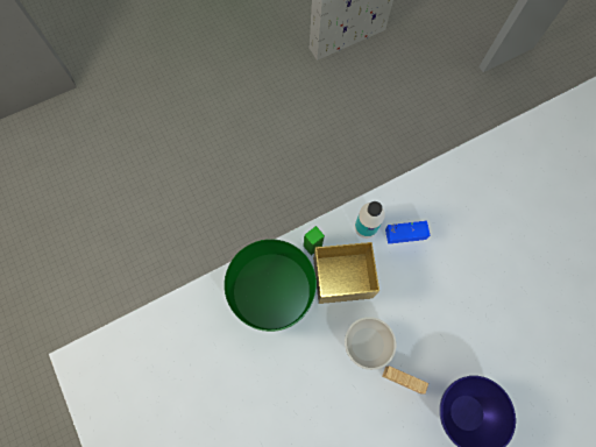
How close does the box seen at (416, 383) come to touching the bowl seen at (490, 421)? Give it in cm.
3.1 cm
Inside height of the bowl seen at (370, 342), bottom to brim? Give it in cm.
3.6 cm
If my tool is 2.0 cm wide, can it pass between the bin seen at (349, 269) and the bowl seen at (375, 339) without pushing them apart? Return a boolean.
True
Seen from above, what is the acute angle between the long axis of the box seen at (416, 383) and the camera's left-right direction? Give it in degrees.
24°
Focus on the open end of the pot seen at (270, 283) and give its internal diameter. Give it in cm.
18.8 cm
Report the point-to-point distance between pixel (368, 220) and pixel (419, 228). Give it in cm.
14.3 cm
